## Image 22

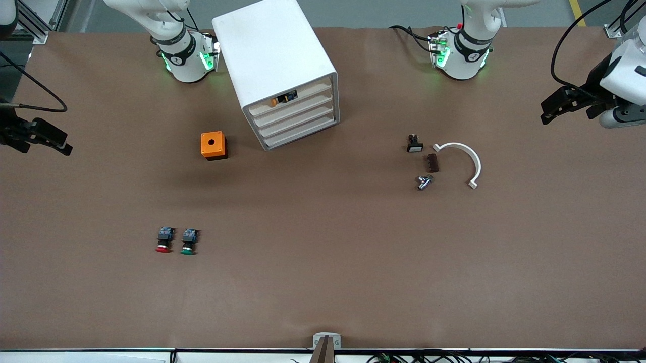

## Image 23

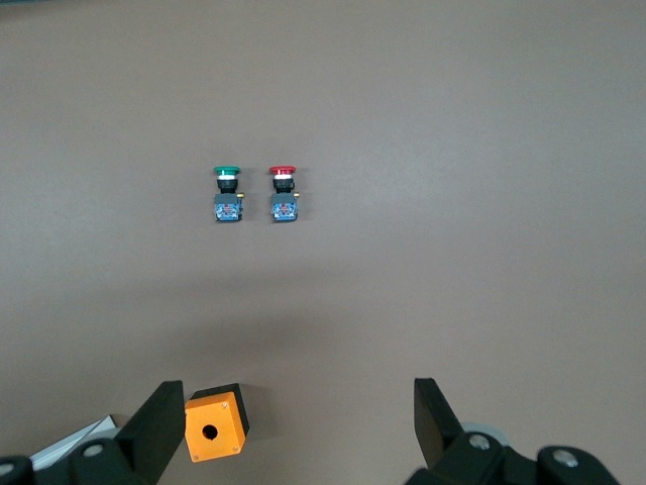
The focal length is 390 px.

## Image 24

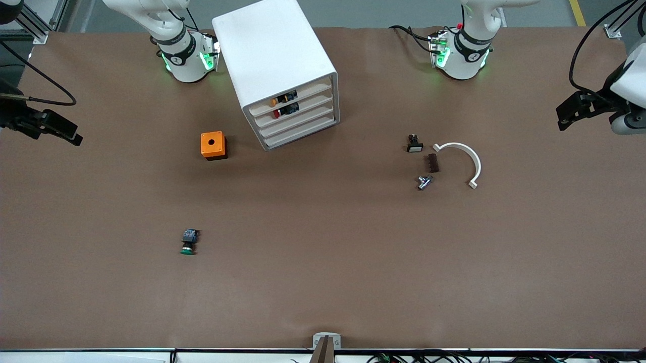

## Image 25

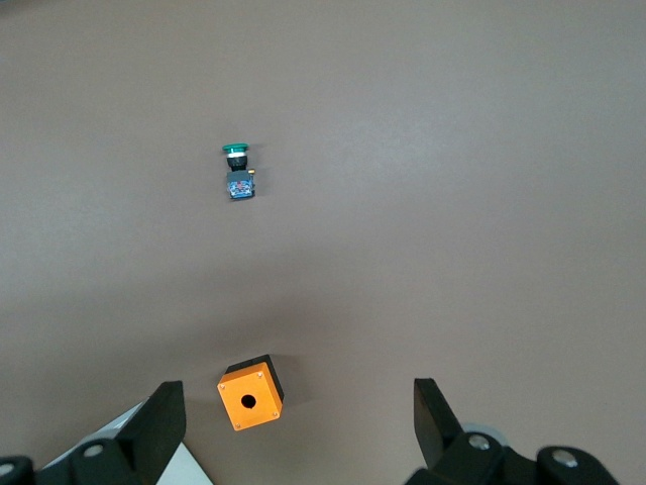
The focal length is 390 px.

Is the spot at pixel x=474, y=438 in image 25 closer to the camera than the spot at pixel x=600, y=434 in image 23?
Yes
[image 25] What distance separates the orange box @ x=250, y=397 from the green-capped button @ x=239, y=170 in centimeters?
33.3cm
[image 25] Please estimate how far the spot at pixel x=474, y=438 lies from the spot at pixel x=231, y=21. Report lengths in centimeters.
61.3cm
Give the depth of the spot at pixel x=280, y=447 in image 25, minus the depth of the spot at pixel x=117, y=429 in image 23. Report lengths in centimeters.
9.0cm
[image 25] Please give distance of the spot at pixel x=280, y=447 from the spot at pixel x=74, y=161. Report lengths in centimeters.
55.9cm
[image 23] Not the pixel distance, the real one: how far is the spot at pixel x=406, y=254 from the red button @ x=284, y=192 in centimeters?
20.2cm
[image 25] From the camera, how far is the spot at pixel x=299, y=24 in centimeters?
55.7cm
